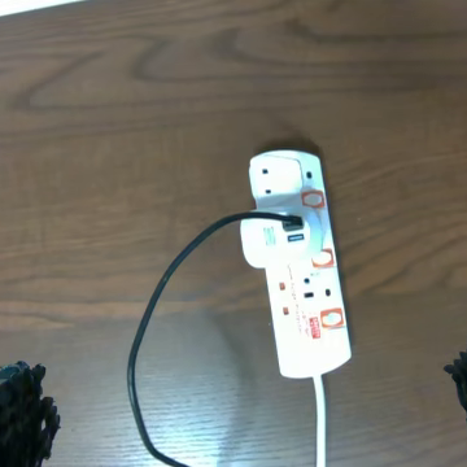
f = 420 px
(1) Could you work out how far sideways the hand needs to shift to line up with the white adapter at <291, 251>?
Solution: right 4.7 centimeters
(2) From the fingertips, how far forward (along the gripper axis) is the white adapter at <291, 251>?
Solution: approx. 24.3 centimeters
